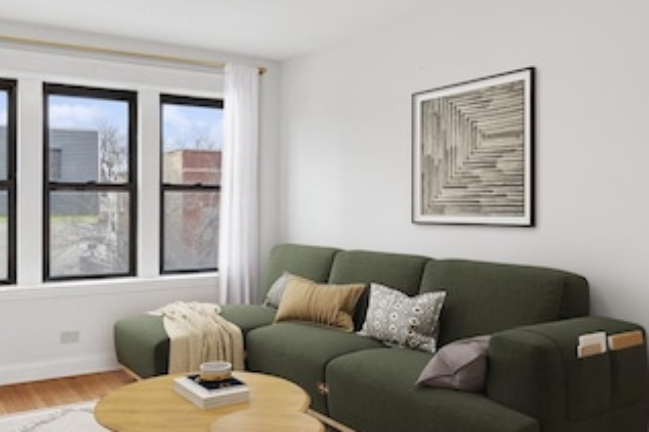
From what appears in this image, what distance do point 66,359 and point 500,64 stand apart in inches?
142

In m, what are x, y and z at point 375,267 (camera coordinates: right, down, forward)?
(0.32, 0.33, 4.28)

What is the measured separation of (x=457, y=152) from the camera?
4083 millimetres

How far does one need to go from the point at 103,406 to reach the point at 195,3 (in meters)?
2.67

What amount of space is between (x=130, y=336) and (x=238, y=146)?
73.9 inches

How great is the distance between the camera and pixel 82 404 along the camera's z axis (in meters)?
4.13

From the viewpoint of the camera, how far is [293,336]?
13.0 feet

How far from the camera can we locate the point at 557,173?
3501 millimetres

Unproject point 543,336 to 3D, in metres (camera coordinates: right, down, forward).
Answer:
(0.86, 0.48, 2.65)

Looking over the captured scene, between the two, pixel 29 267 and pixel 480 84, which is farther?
pixel 29 267

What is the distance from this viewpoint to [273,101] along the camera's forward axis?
5.91 m

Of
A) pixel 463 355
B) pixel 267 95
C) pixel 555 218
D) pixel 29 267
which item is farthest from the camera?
pixel 267 95

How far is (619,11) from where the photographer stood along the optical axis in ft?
10.7

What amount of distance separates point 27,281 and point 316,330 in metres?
2.23

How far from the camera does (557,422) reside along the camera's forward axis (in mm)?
2571

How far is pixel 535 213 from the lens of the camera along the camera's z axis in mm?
3603

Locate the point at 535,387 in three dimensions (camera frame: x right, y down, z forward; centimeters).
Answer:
(80, 66, 254)

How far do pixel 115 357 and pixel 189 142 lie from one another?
183 centimetres

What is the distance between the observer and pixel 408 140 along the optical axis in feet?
14.8

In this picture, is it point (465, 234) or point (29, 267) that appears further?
point (29, 267)

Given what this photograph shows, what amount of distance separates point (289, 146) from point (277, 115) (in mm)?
321

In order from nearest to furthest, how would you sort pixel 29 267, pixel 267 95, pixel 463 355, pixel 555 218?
1. pixel 463 355
2. pixel 555 218
3. pixel 29 267
4. pixel 267 95

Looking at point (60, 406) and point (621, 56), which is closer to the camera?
point (621, 56)
